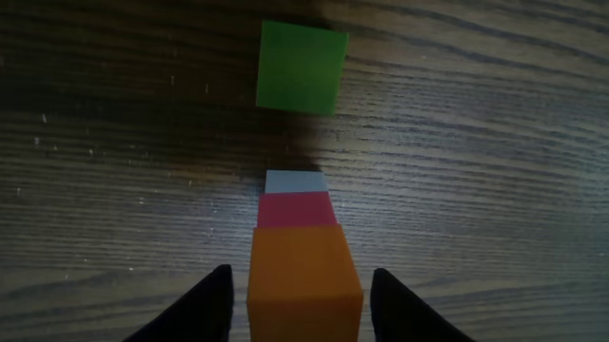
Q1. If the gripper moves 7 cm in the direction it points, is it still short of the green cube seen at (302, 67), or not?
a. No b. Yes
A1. a

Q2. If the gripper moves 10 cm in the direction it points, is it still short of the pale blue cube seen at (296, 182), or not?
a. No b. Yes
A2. a

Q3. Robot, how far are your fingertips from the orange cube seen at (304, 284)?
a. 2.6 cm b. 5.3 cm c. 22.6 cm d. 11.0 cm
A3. a

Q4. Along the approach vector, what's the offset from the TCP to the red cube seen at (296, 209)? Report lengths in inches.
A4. 0.6 in.

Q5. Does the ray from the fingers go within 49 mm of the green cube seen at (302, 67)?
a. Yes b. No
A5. b

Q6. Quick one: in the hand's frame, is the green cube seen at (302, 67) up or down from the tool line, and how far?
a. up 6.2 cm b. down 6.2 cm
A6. a

